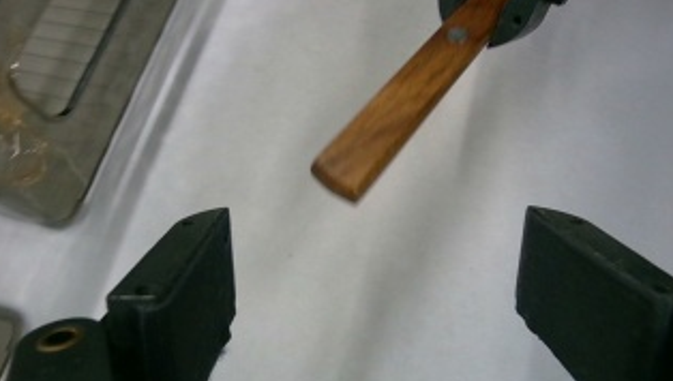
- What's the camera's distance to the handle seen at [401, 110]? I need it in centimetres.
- ~13 cm
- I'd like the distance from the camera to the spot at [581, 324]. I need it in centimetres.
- ~8 cm
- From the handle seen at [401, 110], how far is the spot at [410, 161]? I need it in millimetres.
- ~65 mm
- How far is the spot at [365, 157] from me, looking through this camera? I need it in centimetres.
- ~13 cm
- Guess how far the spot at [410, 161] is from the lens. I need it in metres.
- ~0.19 m
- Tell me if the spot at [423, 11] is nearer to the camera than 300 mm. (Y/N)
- Y
